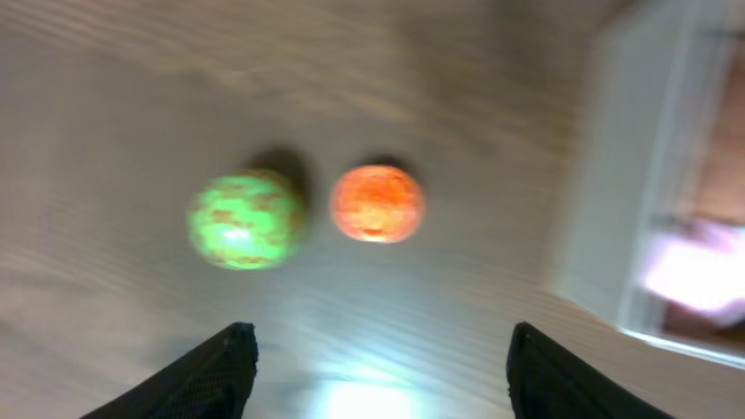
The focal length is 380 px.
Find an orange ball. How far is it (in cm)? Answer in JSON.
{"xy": [378, 198], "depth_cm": 25.2}
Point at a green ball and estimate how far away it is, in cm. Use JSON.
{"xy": [247, 213], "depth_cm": 22.0}
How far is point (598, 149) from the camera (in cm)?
25.1
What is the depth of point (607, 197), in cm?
22.4
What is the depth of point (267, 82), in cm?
28.3
